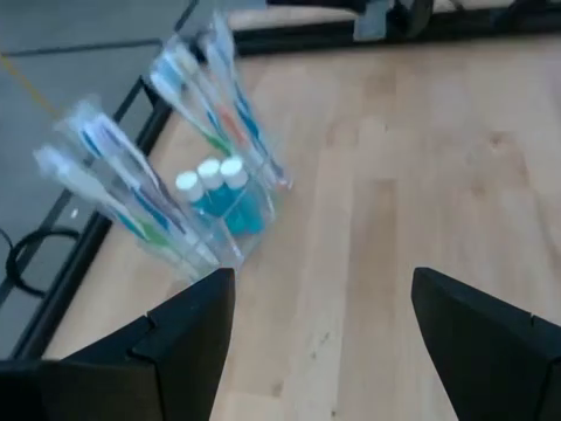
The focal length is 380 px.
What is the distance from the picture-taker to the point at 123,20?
2.989 meters

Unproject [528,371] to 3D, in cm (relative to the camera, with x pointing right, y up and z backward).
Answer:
(4.1, -2.7, -6.1)

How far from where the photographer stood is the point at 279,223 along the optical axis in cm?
42.9

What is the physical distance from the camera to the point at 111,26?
9.745ft

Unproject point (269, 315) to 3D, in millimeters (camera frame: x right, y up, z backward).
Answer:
(-11, -101, -365)

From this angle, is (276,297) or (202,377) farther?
(276,297)

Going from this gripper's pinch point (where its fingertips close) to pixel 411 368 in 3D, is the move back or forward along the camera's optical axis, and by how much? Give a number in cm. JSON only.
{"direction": "forward", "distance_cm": 20.1}

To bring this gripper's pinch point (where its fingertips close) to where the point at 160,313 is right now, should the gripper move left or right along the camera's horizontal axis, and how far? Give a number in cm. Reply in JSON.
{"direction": "left", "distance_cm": 3.6}

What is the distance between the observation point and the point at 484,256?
1.172 ft

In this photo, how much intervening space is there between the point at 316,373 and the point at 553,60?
0.521m

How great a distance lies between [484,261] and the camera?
0.355 m

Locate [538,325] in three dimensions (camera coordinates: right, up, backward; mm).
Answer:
(48, -22, -69)

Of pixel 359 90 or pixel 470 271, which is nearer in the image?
pixel 470 271

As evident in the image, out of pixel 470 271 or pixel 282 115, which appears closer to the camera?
pixel 470 271

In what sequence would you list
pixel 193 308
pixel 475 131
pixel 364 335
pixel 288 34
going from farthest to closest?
pixel 288 34 → pixel 475 131 → pixel 364 335 → pixel 193 308

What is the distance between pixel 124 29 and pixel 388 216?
311.3cm

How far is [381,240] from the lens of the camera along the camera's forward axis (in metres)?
0.391

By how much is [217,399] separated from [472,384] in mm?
296

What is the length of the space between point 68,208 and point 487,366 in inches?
78.59

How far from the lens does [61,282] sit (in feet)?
1.374

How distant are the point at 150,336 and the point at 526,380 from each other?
0.064m

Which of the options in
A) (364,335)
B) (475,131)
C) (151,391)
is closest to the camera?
(151,391)

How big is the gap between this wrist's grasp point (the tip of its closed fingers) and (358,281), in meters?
0.271

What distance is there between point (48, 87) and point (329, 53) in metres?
2.610

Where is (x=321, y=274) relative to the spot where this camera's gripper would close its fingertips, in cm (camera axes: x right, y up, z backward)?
(3.0, -4.4, -27.1)

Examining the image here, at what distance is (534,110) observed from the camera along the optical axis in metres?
0.460

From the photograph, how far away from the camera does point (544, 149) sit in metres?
0.421
